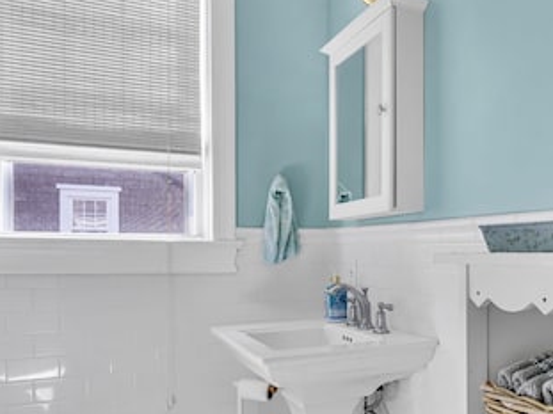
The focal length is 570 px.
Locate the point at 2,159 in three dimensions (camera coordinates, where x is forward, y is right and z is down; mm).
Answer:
(2215, -953, -160)

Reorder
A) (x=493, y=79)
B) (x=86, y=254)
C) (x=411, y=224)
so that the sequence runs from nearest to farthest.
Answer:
(x=493, y=79), (x=411, y=224), (x=86, y=254)

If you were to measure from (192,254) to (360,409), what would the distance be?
887 millimetres

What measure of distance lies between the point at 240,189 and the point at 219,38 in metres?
0.61

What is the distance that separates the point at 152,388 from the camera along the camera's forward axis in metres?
2.21

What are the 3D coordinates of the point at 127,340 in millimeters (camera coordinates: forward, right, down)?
(2209, -550, 508)

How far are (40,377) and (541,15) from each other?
1987 mm

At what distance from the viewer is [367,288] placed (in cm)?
207

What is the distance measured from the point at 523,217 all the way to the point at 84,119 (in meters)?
1.62

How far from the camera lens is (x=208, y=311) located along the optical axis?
7.52ft

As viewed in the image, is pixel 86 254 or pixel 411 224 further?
pixel 86 254

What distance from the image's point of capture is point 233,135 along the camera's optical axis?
237 centimetres

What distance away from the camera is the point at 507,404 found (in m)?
1.05

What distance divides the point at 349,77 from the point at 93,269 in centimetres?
117

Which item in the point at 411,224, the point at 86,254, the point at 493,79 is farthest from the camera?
the point at 86,254

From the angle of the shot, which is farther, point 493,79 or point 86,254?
point 86,254

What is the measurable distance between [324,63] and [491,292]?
1665 millimetres

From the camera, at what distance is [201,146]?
2.37 m

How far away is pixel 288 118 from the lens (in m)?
2.47

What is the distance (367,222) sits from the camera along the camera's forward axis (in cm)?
215

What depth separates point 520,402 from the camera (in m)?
1.02

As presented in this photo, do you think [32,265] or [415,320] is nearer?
[415,320]

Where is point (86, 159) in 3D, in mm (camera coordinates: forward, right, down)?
(2286, -695, -171)
